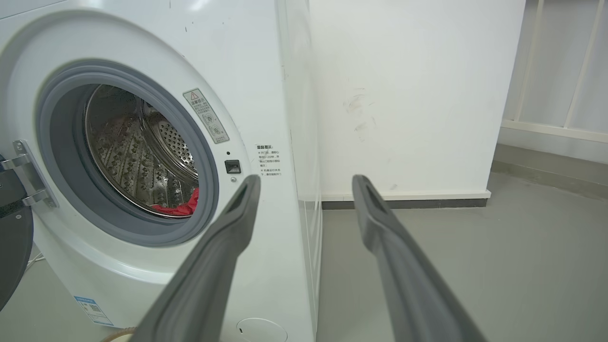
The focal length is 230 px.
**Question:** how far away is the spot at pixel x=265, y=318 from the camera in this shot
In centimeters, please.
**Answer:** 48.8 centimeters.

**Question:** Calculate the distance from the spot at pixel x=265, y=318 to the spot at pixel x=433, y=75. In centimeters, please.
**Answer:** 90.4 centimeters.

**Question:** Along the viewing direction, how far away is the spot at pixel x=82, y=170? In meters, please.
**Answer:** 0.466 meters.

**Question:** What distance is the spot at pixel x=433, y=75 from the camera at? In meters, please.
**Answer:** 0.819 meters.

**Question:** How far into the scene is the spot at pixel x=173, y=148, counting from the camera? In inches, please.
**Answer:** 31.6 inches.

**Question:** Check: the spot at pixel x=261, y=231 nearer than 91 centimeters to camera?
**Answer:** Yes.

